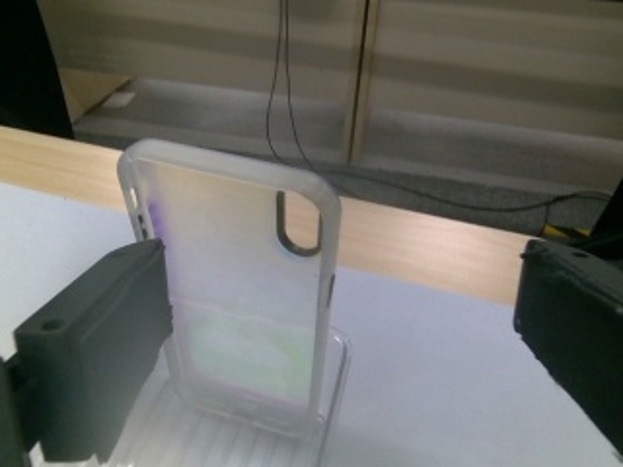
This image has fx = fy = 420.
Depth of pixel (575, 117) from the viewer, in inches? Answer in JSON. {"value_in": 51.3}
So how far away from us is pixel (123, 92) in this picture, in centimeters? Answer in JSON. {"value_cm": 202.0}
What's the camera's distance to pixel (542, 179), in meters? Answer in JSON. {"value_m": 1.598}
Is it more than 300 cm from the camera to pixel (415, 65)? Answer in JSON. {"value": false}
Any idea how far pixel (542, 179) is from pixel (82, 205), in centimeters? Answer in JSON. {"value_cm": 165.3}
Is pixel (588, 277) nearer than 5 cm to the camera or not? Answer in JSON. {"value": false}
